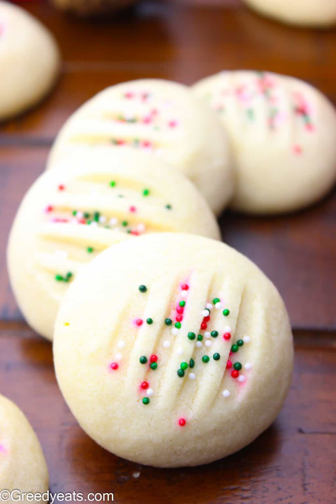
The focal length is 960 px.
Prompt: Determine the distance from the spot at pixel (110, 306) to the round cookie @ (172, 349).
Response: Straight line: 0.015 m.

Prompt: What is the depth value of the spot at pixel (330, 431)?
Response: I'd estimate 0.215 m.

Prompt: Give me the depth of the round cookie @ (172, 349).
Response: Maybe 0.195 m.

Prompt: Please compute the straight-line distance between the spot at pixel (130, 326) and the spot at pixel (330, 431).
Response: Somewhere around 0.054 m.

